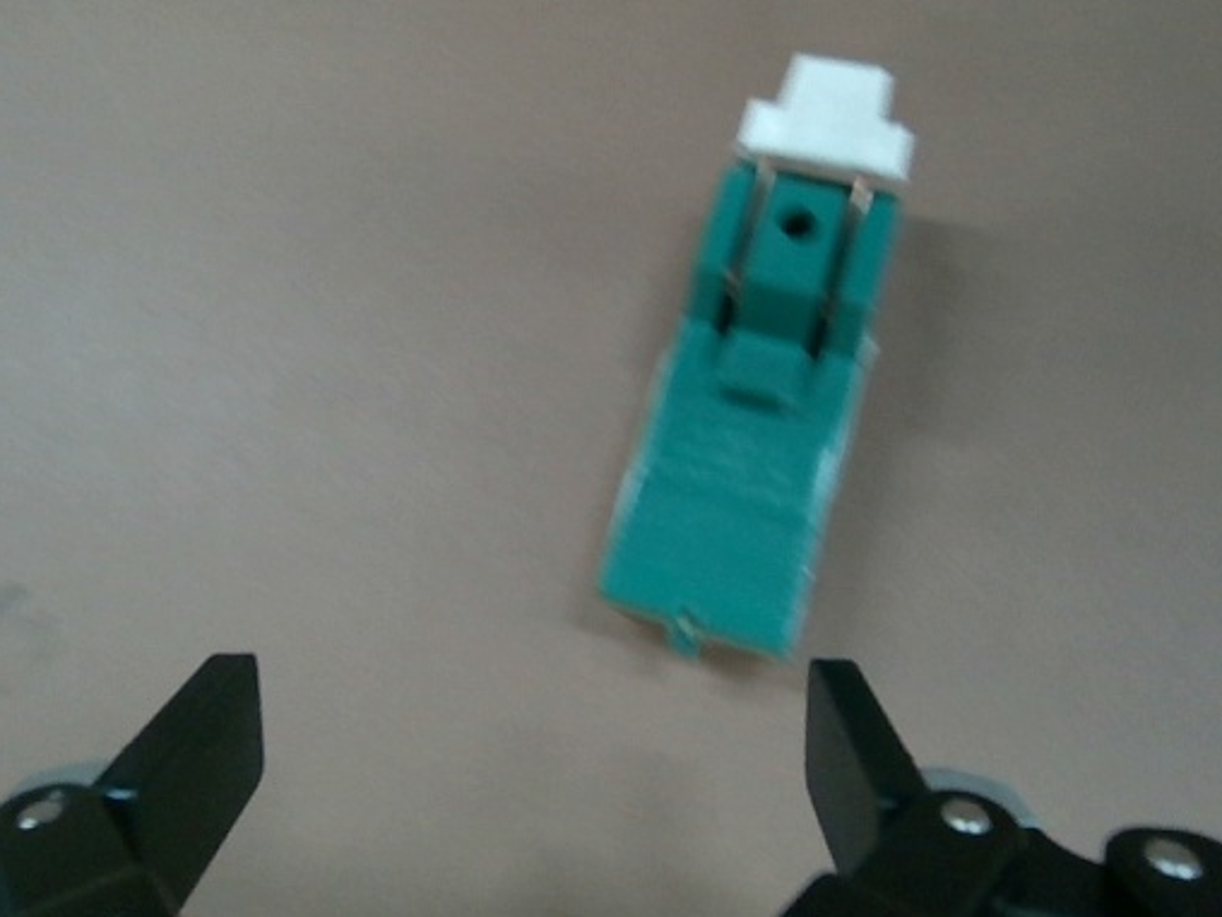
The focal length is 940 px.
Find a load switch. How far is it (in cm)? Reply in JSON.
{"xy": [778, 419], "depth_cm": 21.5}
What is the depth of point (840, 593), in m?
0.229
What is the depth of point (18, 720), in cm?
23.9
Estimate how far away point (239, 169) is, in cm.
29.8
